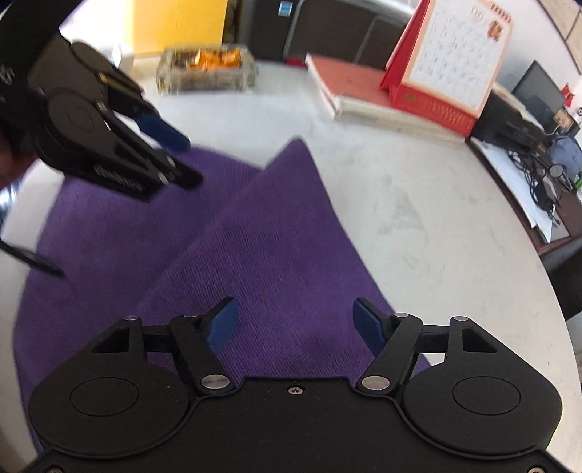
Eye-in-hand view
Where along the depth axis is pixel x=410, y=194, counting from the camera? 290 mm.
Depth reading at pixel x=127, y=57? 272 mm.
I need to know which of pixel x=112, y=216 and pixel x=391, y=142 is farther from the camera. Pixel x=391, y=142.
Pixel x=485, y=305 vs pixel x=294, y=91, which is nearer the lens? Pixel x=485, y=305.
